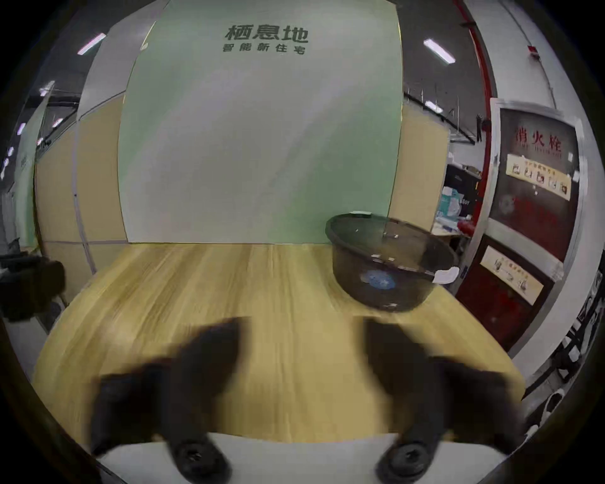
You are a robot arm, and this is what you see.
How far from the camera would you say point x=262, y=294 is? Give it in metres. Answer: The camera is 0.417 metres from point x=262, y=294.
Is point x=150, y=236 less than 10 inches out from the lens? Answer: no
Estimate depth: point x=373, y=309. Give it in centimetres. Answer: That's 39.1 centimetres.
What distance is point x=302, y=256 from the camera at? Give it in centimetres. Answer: It's 60.2 centimetres away.
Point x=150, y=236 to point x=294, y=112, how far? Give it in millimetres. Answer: About 725 millimetres, straight-line.
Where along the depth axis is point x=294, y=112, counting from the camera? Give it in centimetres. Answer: About 49.8 centimetres.
